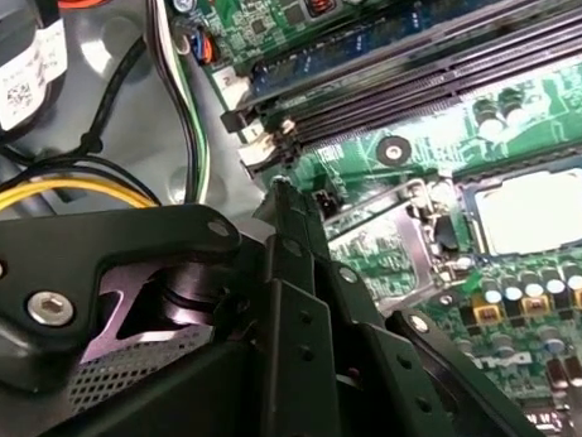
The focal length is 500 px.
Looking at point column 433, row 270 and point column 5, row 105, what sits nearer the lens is point column 5, row 105.
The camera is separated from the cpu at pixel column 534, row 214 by 178 millimeters.
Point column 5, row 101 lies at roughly 93 millimeters from the camera.
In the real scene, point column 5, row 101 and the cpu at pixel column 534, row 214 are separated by 164 millimeters, point to point.
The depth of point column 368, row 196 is 192 millimeters.
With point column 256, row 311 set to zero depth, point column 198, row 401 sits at -26 millimeters.
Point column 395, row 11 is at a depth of 142 millimeters.
